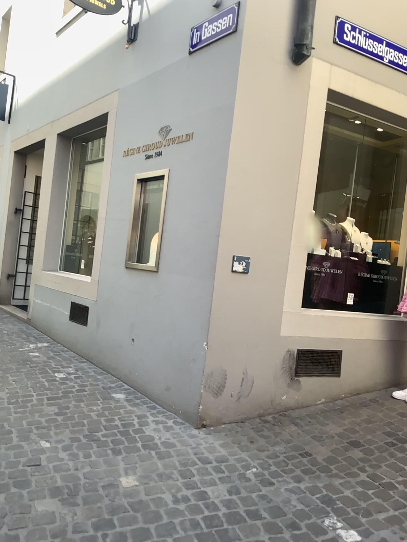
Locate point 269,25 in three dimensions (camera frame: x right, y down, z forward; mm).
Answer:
(460, -1733, 3195)

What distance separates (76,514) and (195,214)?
205cm

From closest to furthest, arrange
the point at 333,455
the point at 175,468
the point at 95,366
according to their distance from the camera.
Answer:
the point at 175,468 < the point at 333,455 < the point at 95,366

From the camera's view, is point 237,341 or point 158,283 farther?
point 158,283

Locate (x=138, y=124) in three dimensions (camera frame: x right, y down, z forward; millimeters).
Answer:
(-611, -1326, 4129)

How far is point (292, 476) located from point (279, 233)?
5.37ft

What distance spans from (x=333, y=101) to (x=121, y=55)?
228 centimetres

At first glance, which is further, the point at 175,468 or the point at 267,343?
the point at 267,343

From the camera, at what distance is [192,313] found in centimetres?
324

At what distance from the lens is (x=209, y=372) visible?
313 centimetres

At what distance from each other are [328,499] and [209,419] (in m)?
1.02

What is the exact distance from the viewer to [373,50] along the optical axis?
11.9ft

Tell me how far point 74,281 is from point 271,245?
2575mm

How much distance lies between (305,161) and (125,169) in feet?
5.67

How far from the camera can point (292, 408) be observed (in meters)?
3.46

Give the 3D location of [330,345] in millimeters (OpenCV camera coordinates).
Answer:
(1021, 613, 3643)

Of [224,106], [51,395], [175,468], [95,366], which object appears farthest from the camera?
[95,366]

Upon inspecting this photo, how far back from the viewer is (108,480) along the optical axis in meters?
2.34

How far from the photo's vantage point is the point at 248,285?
3.22 m

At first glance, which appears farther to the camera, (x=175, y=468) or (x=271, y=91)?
(x=271, y=91)

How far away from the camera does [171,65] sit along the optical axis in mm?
3746

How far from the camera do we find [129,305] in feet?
12.9

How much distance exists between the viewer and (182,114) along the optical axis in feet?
11.6
